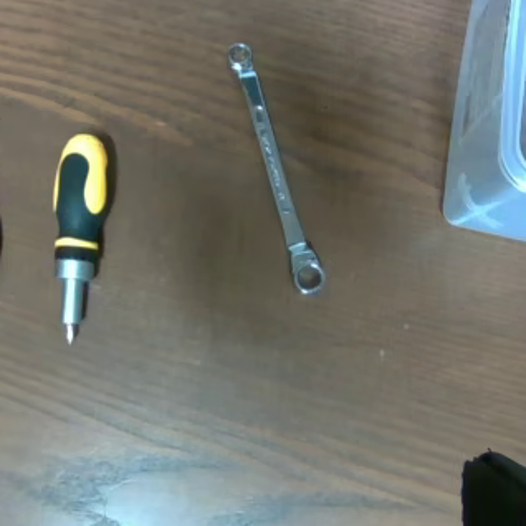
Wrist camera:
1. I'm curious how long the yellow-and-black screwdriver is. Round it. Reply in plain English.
Taking its longest dimension, the yellow-and-black screwdriver measures about 0.11m.
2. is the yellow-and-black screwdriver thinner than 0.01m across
no
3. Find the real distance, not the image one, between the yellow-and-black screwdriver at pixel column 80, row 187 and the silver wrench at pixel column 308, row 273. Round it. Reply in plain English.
Taking depth into account, the yellow-and-black screwdriver at pixel column 80, row 187 and the silver wrench at pixel column 308, row 273 are 0.14m apart.
